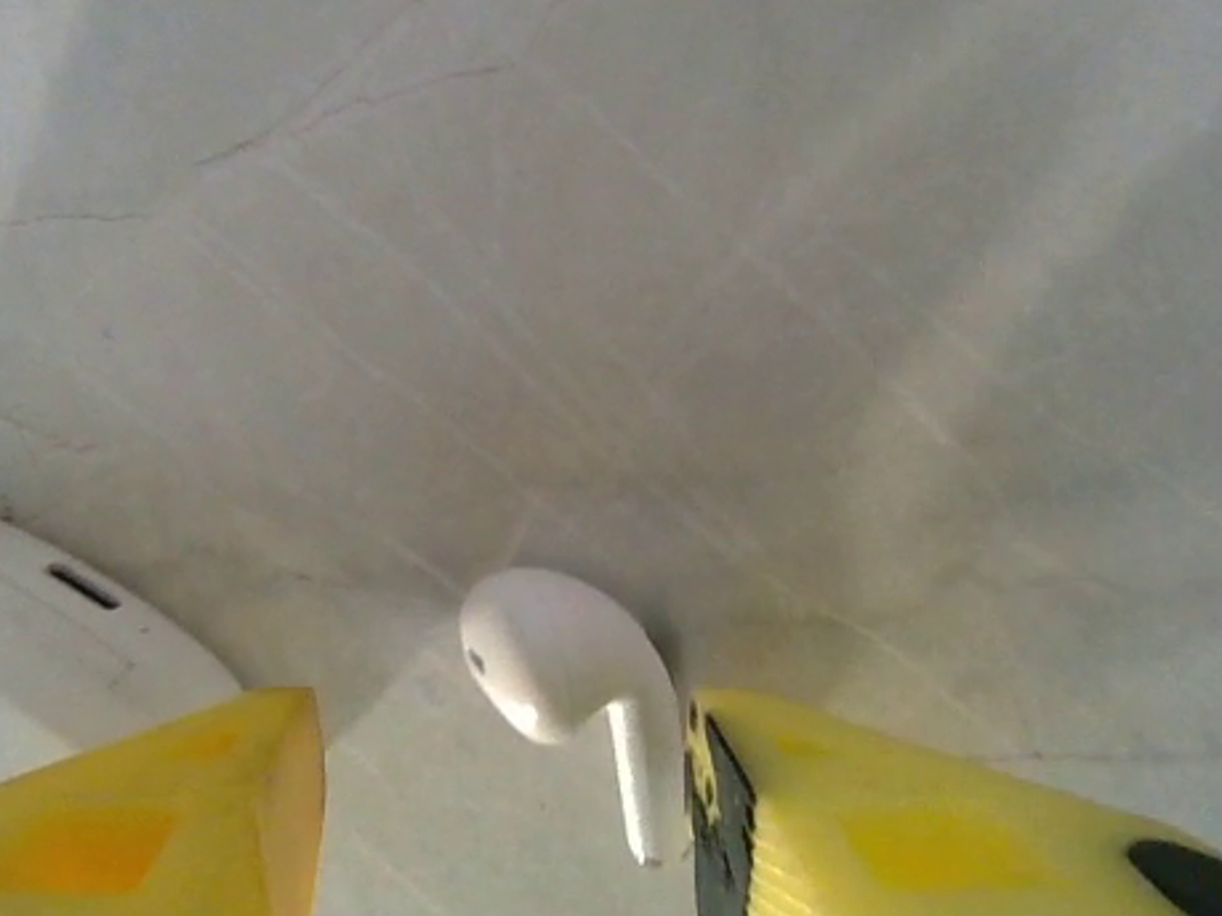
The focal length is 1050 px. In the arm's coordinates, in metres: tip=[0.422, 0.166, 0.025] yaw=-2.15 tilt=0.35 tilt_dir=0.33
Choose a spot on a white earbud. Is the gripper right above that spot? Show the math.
White earbud: pixel (555, 651)
Spot straight below the gripper: (516, 714)
Error right in the image ≈ 0.003 m
Error up in the image ≈ 0.006 m
Image right, in the arm's axes = (cos(yaw), sin(yaw)) = (cos(-2.15), sin(-2.15)) = (-0.547, -0.837)
Image up, in the arm's axes = (-sin(yaw), cos(yaw)) = (0.837, -0.547)
Move = error right × image right + error up × image up = 0.003 × (-0.547, -0.837) + 0.006 × (0.837, -0.547) = (0.003, -0.006) m
Goal = tip + move = (0.422, 0.166) + (0.003, -0.006) = (0.425, 0.160) m
Distance to move = √(0.003² + (-0.006)²) = 0.007 m
Lined up (within 0.02 m)? 0.007 < 0.02, so yes
